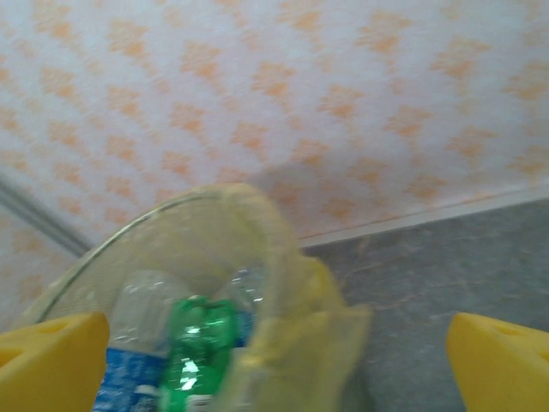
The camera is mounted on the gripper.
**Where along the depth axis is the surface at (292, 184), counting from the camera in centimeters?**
55.7 cm

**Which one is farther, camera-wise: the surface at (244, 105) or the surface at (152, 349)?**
The surface at (244, 105)

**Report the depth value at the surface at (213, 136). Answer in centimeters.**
51.0 cm

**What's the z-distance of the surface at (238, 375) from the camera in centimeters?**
16.8 cm

